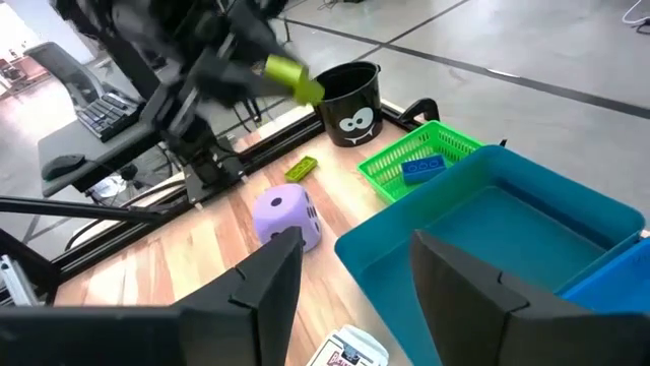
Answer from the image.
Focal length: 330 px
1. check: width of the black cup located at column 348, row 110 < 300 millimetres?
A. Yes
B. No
A
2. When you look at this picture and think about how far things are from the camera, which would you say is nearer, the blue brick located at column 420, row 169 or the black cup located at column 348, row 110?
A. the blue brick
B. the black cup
A
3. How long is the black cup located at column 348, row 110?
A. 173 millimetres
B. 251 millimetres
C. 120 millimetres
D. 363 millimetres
A
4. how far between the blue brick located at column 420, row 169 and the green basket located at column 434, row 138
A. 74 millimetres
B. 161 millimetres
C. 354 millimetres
A
